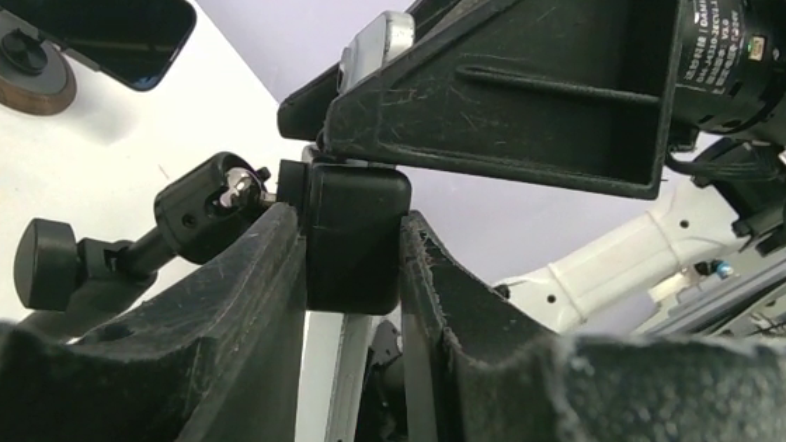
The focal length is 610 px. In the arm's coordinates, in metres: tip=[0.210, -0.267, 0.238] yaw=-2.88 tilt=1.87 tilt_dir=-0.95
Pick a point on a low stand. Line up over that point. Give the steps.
Low stand: pixel (10, 62)
Going straight down, the gripper lands: below the picture
Error right in the picture ≈ -0.134 m
Error up in the picture ≈ 0.275 m
Picture right, in the arm's axes = (cos(yaw), sin(yaw)) = (cos(-2.88), sin(-2.88)) = (-0.966, -0.259)
Picture up, in the arm's axes = (-sin(yaw), cos(yaw)) = (0.259, -0.966)
Move = error right * picture right + error up * picture up = -0.134 * (-0.966, -0.259) + 0.275 * (0.259, -0.966) = (0.201, -0.231) m
New position = tip + move = (0.210, -0.267) + (0.201, -0.231) = (0.411, -0.498) m
Distance to move = sqrt(0.201^2 + (-0.231)^2) = 0.306 m
Lined up to begin with (within 0.02 m)? 0.306 >= 0.02, so no
